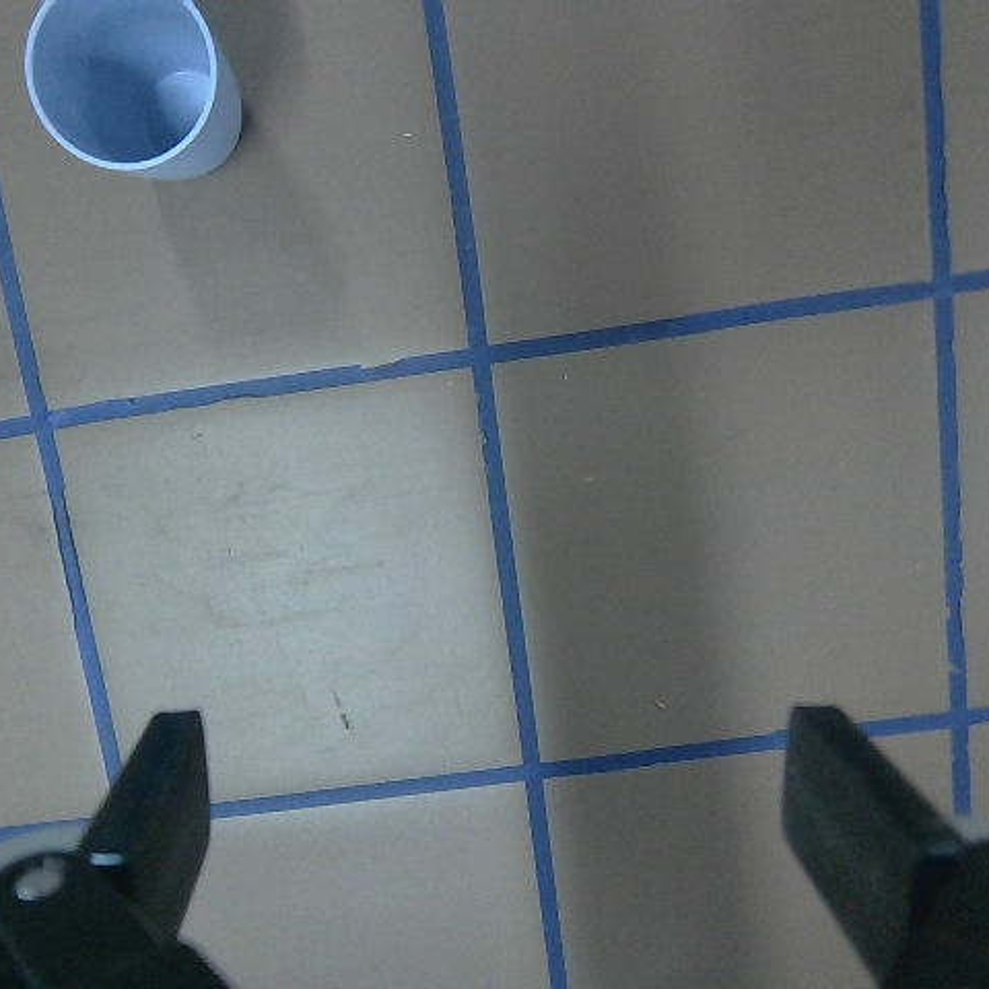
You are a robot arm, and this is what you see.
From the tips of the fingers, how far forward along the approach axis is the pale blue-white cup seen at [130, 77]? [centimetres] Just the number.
34.8
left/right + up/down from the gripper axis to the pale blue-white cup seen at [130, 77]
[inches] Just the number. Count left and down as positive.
[6.4, -6.8]
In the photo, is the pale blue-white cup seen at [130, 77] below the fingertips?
no
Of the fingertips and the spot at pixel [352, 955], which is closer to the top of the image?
the fingertips
